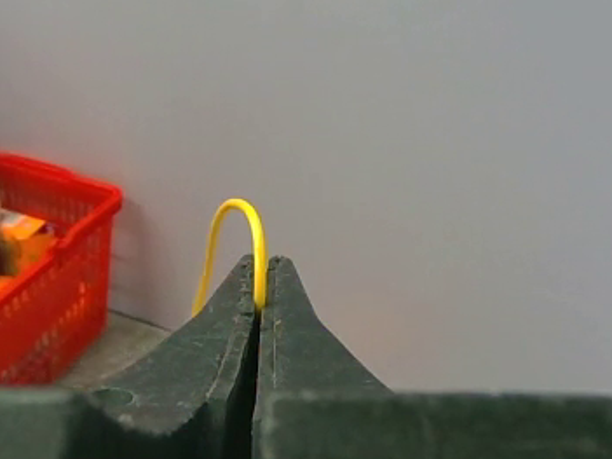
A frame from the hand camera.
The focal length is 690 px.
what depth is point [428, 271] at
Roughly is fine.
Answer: 0.83 m
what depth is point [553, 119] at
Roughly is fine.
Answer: 0.68 m
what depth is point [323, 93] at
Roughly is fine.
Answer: 0.76 m
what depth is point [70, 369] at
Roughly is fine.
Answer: 0.98 m
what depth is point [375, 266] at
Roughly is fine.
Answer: 0.86 m
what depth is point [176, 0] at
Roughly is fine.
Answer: 0.76 m
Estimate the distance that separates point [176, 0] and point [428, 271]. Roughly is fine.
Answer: 0.43 m
